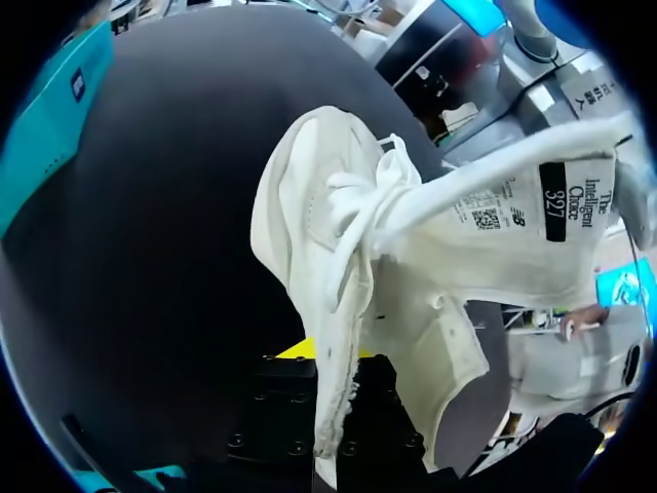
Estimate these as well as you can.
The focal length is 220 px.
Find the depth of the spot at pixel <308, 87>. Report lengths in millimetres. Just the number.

291

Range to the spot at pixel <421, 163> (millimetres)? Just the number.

357

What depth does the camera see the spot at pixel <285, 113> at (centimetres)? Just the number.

25.9

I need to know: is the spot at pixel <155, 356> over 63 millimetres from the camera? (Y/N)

Y

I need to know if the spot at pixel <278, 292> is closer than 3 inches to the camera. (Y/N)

N

